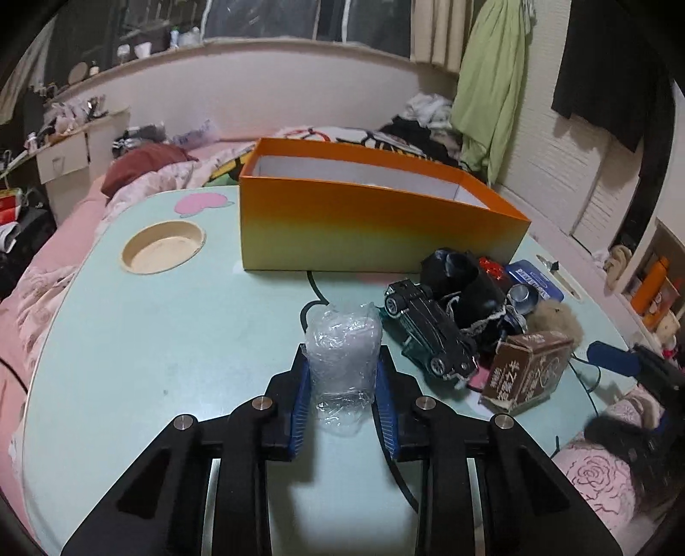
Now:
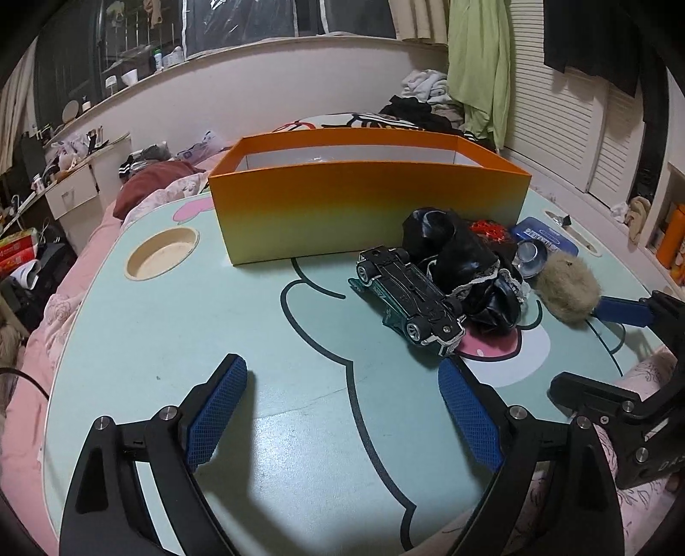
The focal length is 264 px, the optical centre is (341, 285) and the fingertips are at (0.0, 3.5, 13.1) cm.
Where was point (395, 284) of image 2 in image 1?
[421, 319]
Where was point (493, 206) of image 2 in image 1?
[493, 246]
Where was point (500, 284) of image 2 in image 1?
[509, 319]
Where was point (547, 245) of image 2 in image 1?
[538, 290]
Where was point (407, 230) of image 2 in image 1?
[428, 267]
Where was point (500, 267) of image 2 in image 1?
[506, 304]
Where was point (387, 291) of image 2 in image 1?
[415, 326]
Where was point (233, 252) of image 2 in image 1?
[248, 257]
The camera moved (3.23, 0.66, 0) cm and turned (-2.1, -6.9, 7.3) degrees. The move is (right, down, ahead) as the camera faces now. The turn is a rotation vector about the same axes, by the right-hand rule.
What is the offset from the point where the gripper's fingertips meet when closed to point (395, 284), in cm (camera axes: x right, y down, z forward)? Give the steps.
Same point in image 1: (421, 319)
Lens distortion: small
Without the rotation = (421, 319) rotated by (2.1, 6.9, -7.3) degrees = (460, 298)
Parallax in x = 460 − 395 = 65 px
Pixels from centre = 460 − 341 = 119 px
Depth = (focal length × move right − pixels from centre × move ahead) / parallax = (264 × 3.23 − 119 × 0) / 65 = (852.72 − 0) / 65 = 852.72 / 65 = 13.1 cm
Right of the camera = (x − centre x) × depth / focal length = (395 − 341) × 13.1 / 264 = 2.7 cm
Down from the camera = (y − centre y) × depth / focal length = (284 − 285) × 13.1 / 264 = 0.0 cm
Offset = (right, down, depth) − fingertips = (2.7, 0.0, 13.1) − (0.0, 3.5, 13.1) = (2.7, -3.5, 0.0) cm
Between the fingers? no
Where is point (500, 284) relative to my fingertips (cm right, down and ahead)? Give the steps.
Same point in image 1: (509, 319)
Lens distortion: too large to triangulate
Estimated depth ≈ 11.7 cm
Right of the camera ≈ 8.1 cm
Down from the camera ≈ -0.1 cm
Offset = (right, down, depth) − fingertips = (8.1, -0.1, 11.7) − (0.0, 3.5, 13.1) = (8.1, -3.6, -1.4) cm
Between the fingers? no
